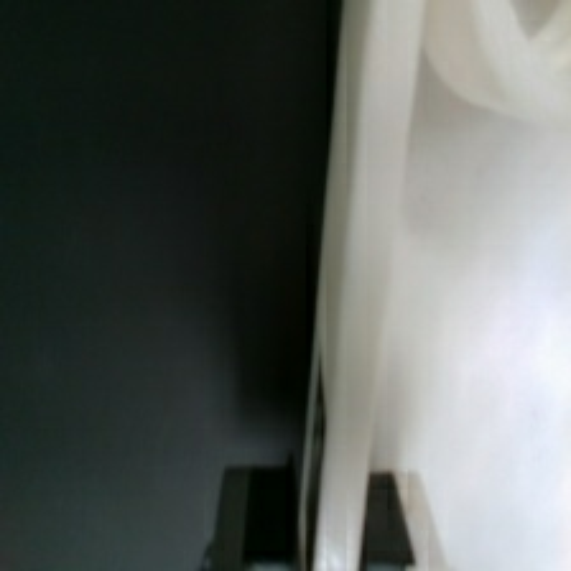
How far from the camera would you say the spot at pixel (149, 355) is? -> 9.5 cm.
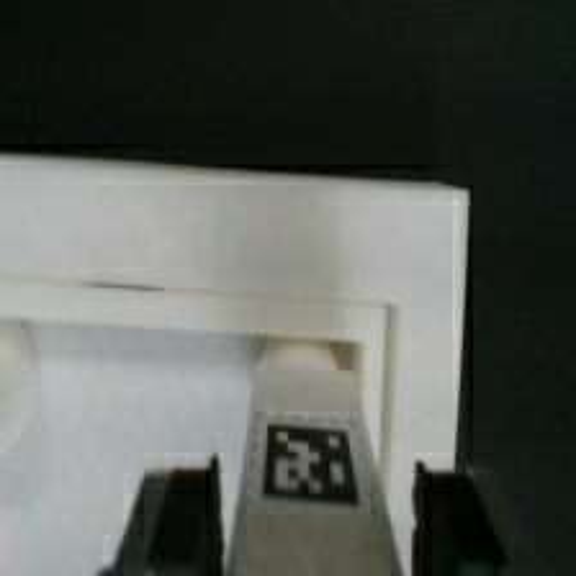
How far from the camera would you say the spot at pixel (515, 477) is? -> 15.8 cm.
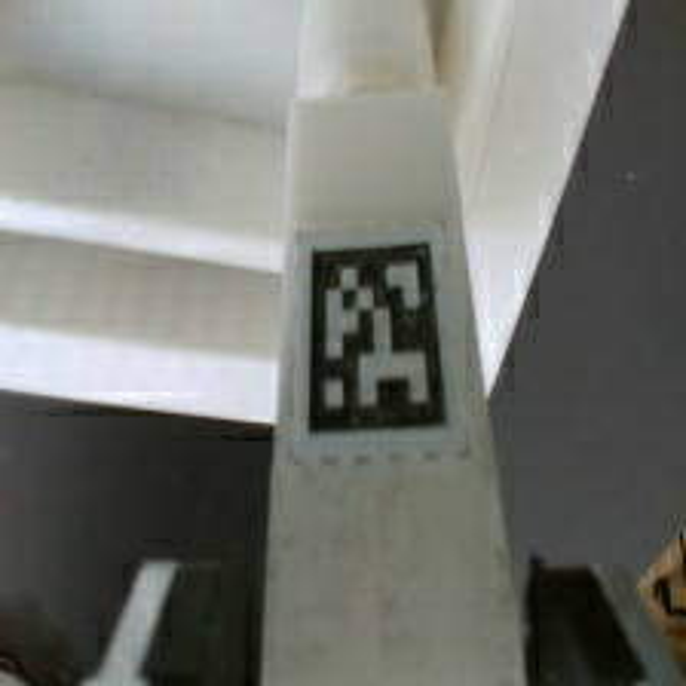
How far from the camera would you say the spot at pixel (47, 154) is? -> 13.0 cm.
